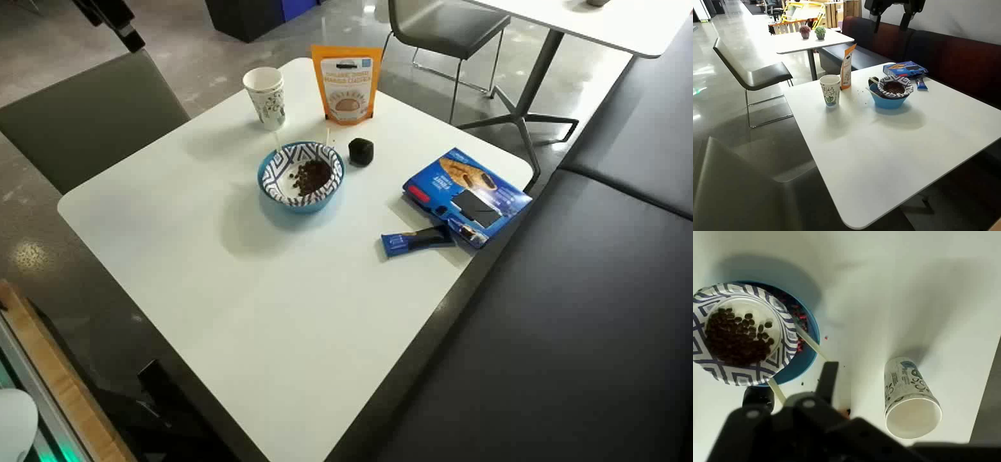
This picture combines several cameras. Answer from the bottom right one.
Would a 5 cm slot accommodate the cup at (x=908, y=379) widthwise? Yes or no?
no
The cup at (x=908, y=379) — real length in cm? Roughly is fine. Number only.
13
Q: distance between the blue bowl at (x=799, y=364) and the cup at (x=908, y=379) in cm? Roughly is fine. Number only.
18
